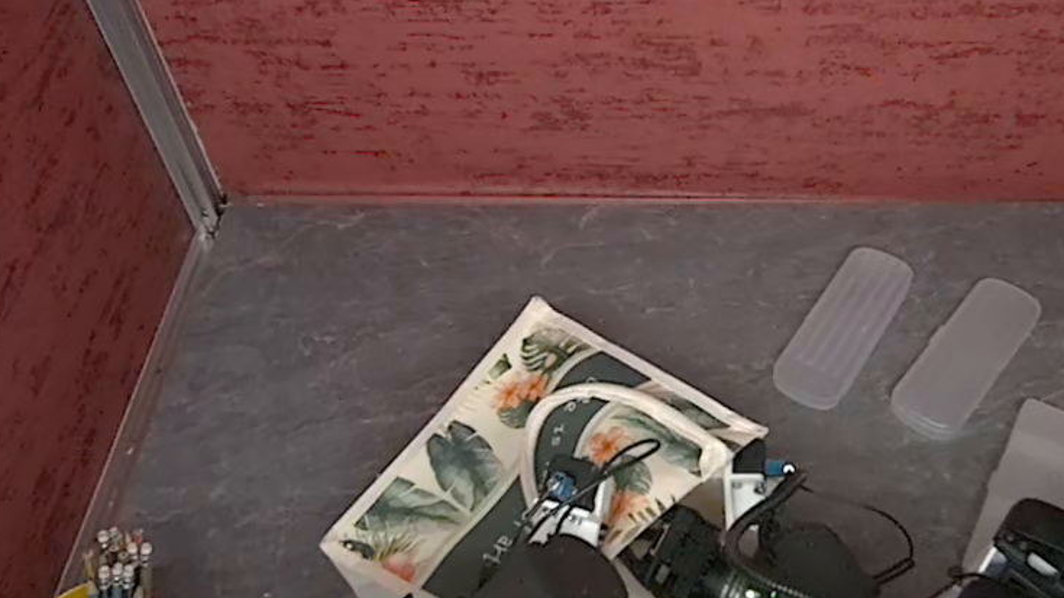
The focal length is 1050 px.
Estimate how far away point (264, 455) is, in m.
1.026
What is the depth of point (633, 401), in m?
0.847
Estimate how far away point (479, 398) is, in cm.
92.1
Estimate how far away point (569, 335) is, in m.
0.949
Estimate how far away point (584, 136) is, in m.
1.190
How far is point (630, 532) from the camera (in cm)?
75.6
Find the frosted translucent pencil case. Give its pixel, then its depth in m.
(953, 377), 1.076 m
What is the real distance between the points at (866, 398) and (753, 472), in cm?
27.9
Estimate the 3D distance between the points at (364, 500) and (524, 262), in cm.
40.5
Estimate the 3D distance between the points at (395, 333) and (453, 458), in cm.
27.1
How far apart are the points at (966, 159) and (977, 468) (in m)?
0.386
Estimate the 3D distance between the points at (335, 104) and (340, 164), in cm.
8.6
